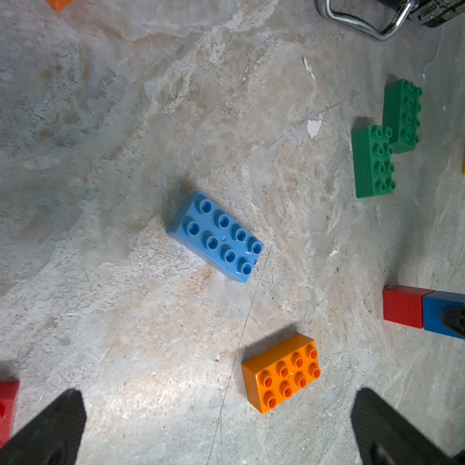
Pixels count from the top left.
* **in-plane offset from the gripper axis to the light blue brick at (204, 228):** left: 0.9 centimetres; up: 1.2 centimetres
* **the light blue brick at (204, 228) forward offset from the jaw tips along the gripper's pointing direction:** 10.5 centimetres
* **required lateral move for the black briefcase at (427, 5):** right
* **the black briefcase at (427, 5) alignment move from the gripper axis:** right: 22.3 centimetres; up: 16.3 centimetres
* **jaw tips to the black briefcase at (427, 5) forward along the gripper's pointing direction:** 30.6 centimetres
